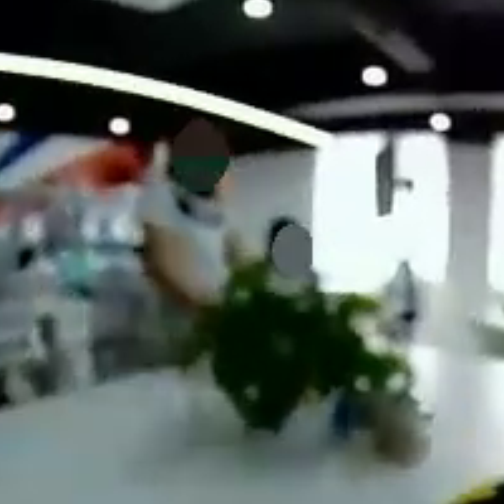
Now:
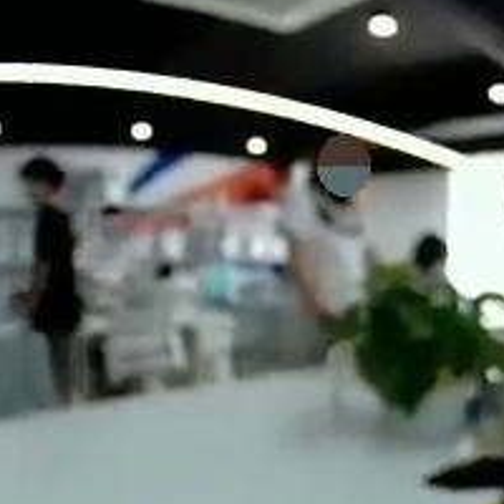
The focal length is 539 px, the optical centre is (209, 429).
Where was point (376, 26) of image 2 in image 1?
[251, 7]
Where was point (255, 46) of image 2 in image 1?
[125, 25]
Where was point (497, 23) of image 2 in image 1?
[377, 6]
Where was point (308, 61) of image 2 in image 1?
[178, 41]
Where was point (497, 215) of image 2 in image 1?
[366, 198]
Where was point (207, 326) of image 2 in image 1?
[66, 315]
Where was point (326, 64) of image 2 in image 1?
[196, 43]
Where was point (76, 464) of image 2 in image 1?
out of view
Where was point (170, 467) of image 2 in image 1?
out of view
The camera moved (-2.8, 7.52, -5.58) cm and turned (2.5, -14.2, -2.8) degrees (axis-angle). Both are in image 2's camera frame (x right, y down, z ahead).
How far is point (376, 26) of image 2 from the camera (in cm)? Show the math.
In image 1: (251, 7)
Lens distortion: too large to triangulate
Estimated depth ≈ 244.2 cm
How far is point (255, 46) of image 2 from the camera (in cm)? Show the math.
In image 1: (125, 25)
Lens distortion: too large to triangulate
Estimated depth ≈ 336.9 cm
